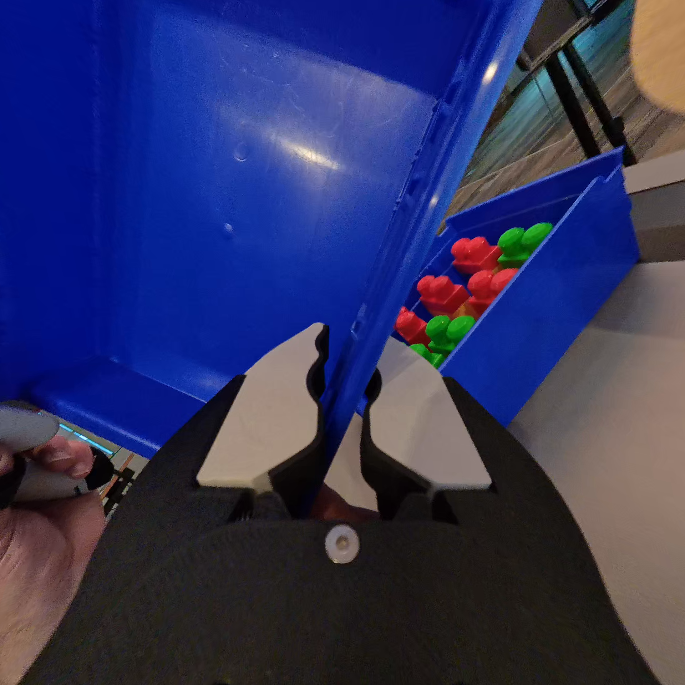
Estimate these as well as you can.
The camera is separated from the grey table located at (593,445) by 20 centimeters.
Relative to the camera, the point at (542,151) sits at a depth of 268 centimeters.
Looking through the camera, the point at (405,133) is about 15 centimeters away.
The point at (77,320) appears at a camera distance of 20 centimeters.
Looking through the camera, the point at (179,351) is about 21 centimeters away.
